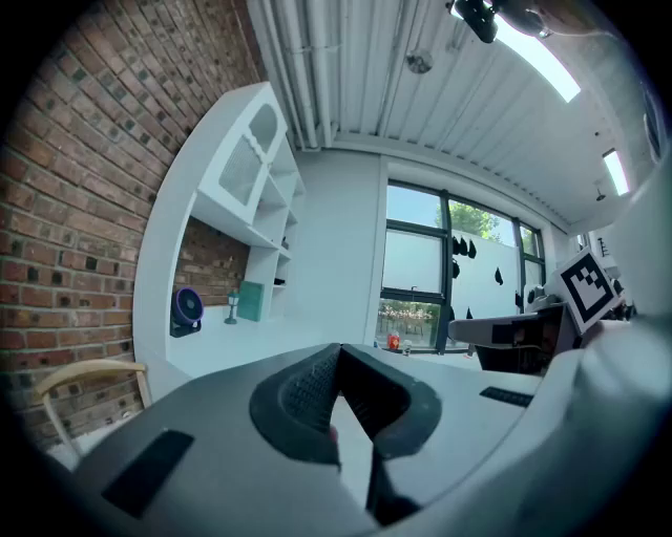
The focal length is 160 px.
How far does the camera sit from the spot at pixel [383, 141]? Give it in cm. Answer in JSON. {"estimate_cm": 157.6}
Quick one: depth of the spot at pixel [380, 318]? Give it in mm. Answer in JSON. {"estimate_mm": 1739}
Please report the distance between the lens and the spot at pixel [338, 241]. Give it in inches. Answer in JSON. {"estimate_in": 58.2}
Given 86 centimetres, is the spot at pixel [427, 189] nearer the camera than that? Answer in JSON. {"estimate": false}
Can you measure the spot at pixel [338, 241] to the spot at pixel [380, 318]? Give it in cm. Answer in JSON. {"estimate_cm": 99.7}
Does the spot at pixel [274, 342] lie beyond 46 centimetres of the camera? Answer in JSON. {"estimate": true}
